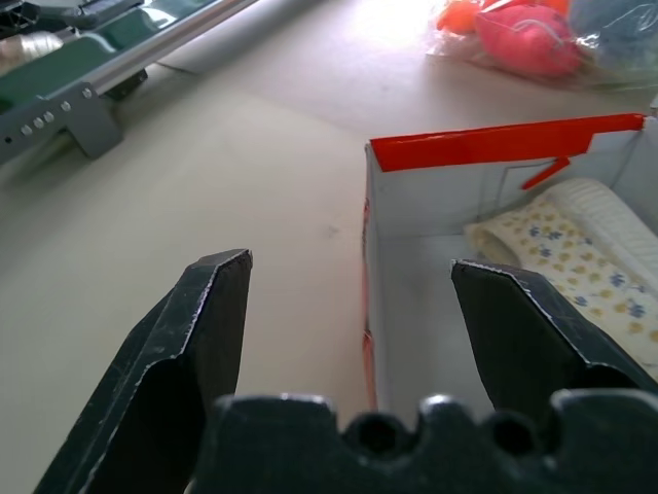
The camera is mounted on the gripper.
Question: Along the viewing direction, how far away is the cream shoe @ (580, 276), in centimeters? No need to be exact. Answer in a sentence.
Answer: In camera coordinates, the cream shoe @ (580, 276) has a depth of 21 centimeters.

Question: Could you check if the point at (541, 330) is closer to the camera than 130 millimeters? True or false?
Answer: True.

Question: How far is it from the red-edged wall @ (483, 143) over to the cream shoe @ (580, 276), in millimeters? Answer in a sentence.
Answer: The segment joining the red-edged wall @ (483, 143) and the cream shoe @ (580, 276) has a length of 85 millimeters.

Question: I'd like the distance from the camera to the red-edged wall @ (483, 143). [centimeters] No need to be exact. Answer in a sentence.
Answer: The red-edged wall @ (483, 143) lies at roughly 22 centimeters from the camera.

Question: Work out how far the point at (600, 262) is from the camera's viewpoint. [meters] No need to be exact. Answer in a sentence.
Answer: In camera coordinates, the point at (600, 262) has a depth of 0.21 meters.

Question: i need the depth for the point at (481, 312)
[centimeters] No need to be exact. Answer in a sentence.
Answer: Seen from the camera, the point at (481, 312) lies at a depth of 9 centimeters.

